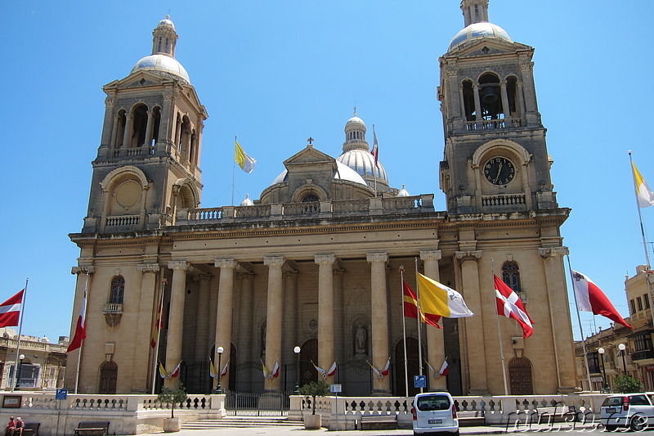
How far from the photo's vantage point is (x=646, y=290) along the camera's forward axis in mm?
50344

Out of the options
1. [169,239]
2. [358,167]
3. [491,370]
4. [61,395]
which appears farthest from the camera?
[358,167]

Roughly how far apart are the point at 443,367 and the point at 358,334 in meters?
7.00

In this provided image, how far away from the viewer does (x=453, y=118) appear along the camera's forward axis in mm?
35188

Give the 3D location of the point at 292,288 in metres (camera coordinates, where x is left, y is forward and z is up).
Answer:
(2.27, 37.09, -4.60)

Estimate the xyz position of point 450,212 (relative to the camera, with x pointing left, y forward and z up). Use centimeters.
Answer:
(-738, 3397, 34)

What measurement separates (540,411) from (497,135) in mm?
17531

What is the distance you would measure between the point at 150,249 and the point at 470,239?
64.7ft

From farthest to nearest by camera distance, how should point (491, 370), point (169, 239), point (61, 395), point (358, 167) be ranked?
point (358, 167)
point (169, 239)
point (491, 370)
point (61, 395)

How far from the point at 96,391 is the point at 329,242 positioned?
16.7 meters

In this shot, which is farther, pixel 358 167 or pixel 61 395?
pixel 358 167

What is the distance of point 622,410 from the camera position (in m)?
18.5

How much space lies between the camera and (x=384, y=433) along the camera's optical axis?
20.4 meters

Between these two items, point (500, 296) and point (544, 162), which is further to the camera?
point (544, 162)

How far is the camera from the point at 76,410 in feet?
79.0

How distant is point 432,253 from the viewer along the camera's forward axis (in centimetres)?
3200

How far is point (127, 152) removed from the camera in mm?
39000

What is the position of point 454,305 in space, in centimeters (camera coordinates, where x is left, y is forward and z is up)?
(-555, 2456, -379)

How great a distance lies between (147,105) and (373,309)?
2152cm

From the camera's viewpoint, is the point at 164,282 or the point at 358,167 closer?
the point at 164,282

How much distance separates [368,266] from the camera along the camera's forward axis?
36344 mm

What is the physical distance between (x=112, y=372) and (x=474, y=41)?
30679 mm

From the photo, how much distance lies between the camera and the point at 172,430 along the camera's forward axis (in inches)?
970
